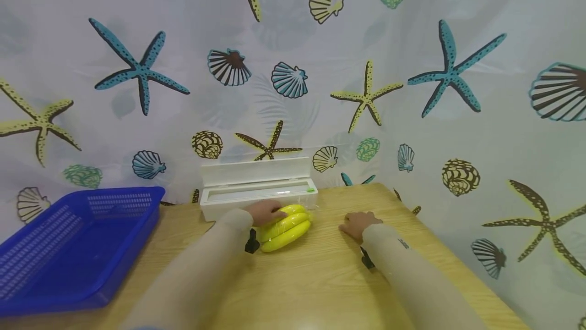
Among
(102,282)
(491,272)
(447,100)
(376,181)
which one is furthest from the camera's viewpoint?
(376,181)

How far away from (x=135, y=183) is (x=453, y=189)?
0.837 metres

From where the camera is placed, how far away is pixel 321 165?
0.765 m

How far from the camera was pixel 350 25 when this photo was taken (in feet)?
1.812

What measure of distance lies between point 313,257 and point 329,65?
0.538 metres

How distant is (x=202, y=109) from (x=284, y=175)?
324mm

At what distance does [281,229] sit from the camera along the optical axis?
0.571 meters

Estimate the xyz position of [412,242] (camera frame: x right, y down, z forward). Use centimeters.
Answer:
(31.9, 22.8, 60.8)

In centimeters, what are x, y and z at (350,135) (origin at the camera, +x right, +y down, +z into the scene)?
(18.6, -10.2, 72.9)

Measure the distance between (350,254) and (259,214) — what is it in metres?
0.252

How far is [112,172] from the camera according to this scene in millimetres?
633

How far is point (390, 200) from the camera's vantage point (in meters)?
0.775

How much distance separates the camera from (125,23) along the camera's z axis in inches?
18.16

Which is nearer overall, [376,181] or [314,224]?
[314,224]

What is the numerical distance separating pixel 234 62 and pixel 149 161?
37.1cm

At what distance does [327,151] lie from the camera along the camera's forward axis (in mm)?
743

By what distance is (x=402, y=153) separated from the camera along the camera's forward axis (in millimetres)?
674

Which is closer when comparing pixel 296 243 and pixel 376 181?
pixel 296 243

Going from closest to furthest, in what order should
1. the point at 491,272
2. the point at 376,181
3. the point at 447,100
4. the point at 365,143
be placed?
the point at 447,100 → the point at 491,272 → the point at 365,143 → the point at 376,181

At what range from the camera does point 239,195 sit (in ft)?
2.278

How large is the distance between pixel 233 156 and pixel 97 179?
1.256 feet

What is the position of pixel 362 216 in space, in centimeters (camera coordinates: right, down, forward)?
(19.2, 15.5, 62.3)

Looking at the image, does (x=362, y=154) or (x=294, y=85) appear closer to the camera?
(x=294, y=85)
